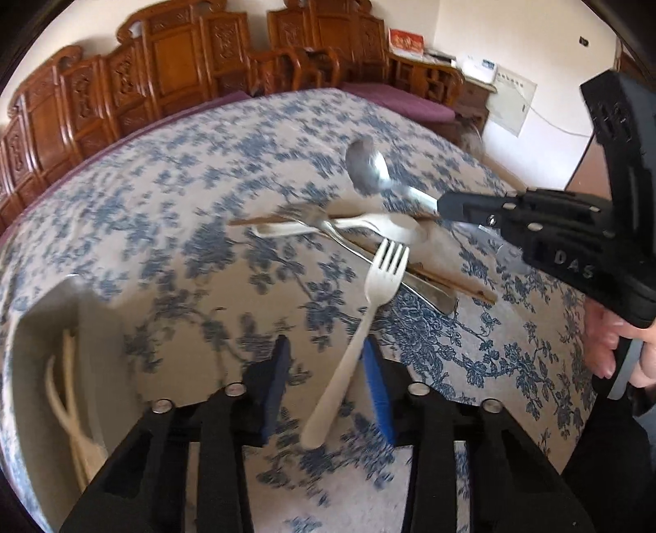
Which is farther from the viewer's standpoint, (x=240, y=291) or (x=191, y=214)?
(x=191, y=214)

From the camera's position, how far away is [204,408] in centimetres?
6.7

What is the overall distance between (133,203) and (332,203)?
250mm

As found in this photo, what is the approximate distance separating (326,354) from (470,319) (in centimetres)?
11.4

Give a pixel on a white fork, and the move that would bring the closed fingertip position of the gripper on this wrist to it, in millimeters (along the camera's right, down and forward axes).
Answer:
(361, 328), offset (23, -2, 34)

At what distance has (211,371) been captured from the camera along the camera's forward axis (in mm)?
142

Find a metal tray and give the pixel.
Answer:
(37, 328)

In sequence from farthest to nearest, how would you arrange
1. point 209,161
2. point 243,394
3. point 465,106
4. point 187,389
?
point 465,106
point 209,161
point 187,389
point 243,394

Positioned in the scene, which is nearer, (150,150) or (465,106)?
(150,150)

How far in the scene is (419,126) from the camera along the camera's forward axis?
40.9cm

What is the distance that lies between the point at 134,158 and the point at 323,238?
406 mm

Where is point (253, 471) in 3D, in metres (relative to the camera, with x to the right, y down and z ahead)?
(-0.042, 0.110, 0.109)

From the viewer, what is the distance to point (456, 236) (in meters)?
0.225

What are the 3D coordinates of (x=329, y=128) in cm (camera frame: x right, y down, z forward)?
(0.3, -24.2, 35.6)

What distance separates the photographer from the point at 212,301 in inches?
6.74

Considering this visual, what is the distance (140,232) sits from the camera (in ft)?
0.688

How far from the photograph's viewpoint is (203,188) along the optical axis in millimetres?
250

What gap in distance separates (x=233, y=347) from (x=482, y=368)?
0.574ft

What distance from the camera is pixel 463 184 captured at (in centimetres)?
28.8
